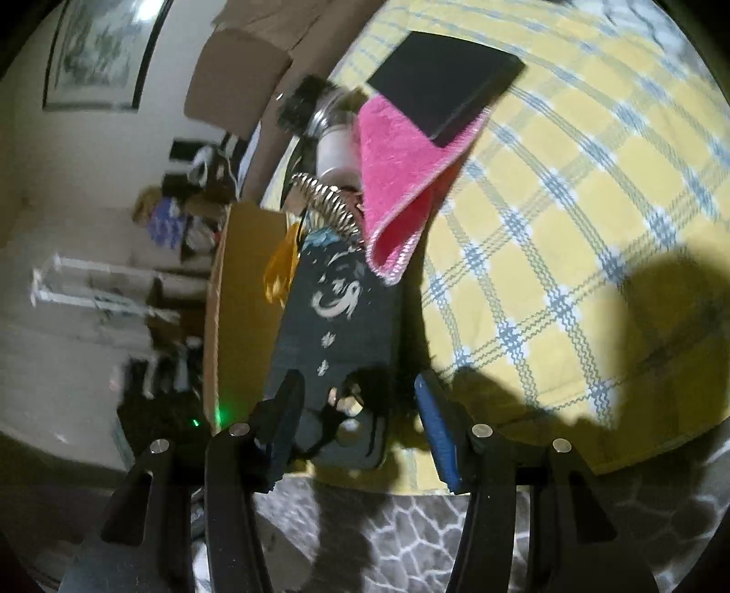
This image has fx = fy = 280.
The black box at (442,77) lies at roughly 6 in from the camera.
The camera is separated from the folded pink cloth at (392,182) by 6 in.
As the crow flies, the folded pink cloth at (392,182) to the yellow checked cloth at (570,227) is 4 in.
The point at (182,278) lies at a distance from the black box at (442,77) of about 59 in.
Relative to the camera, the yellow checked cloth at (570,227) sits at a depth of 4 in.
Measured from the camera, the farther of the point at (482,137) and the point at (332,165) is the point at (332,165).
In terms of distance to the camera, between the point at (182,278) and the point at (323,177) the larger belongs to the point at (182,278).
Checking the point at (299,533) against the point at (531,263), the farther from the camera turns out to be the point at (299,533).
